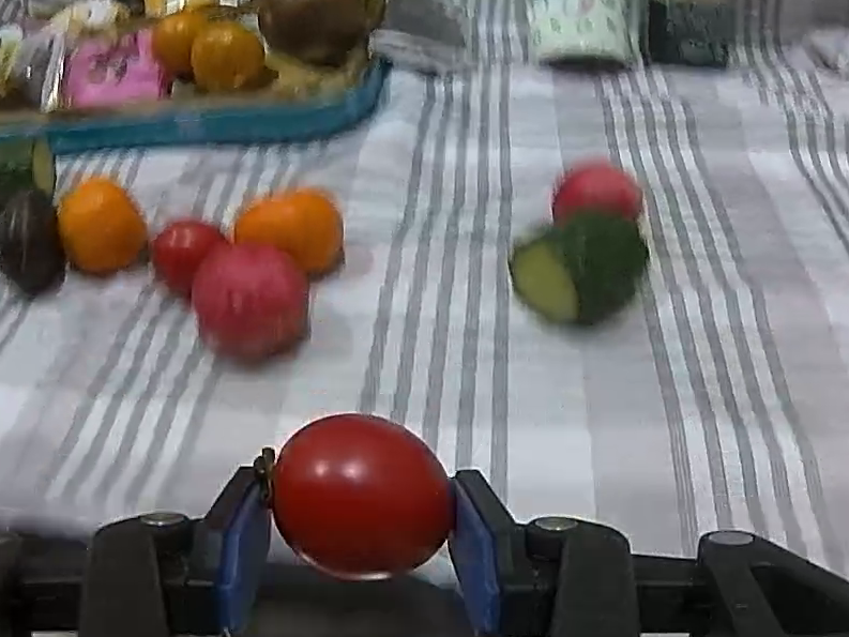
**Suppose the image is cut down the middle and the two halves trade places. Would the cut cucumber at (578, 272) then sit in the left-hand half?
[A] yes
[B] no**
[A] yes

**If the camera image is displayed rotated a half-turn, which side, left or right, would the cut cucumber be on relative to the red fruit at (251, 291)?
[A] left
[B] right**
[A] left

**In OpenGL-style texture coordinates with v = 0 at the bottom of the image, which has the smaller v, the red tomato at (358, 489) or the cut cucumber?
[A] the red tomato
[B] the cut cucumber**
[A] the red tomato

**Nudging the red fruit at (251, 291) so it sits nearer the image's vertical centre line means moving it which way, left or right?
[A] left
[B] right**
[B] right

